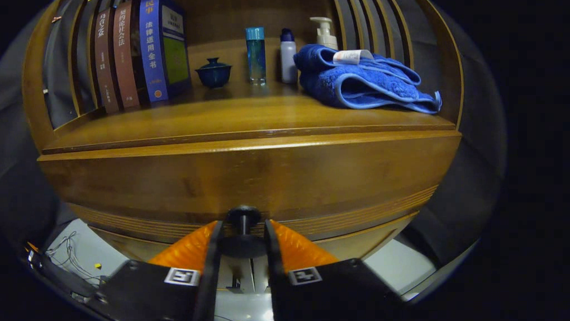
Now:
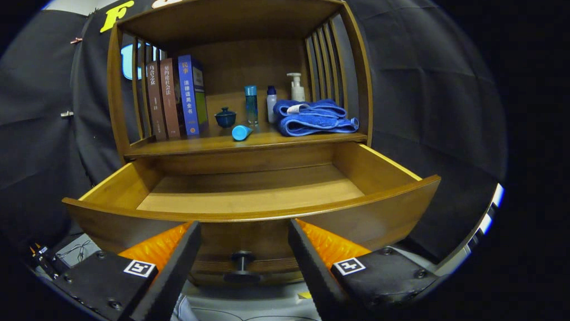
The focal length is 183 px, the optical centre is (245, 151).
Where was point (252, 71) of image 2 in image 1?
[257, 14]
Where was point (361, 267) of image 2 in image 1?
on the gripper
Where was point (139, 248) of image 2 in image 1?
on the gripper
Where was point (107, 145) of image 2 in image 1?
hidden
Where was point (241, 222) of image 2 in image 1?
moved
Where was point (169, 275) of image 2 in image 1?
on the gripper
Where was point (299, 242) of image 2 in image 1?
on the gripper
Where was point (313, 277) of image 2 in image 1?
on the gripper
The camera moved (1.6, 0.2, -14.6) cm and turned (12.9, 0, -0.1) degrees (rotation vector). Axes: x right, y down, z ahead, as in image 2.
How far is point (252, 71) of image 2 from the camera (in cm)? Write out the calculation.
In image 1: (257, 14)
Lens distortion: too large to triangulate
Depth by eye ≈ 59.8 cm
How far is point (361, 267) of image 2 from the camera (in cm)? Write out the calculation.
In image 1: it moves with the camera, so can't triangulate
Depth by eye ≈ 5.6 cm
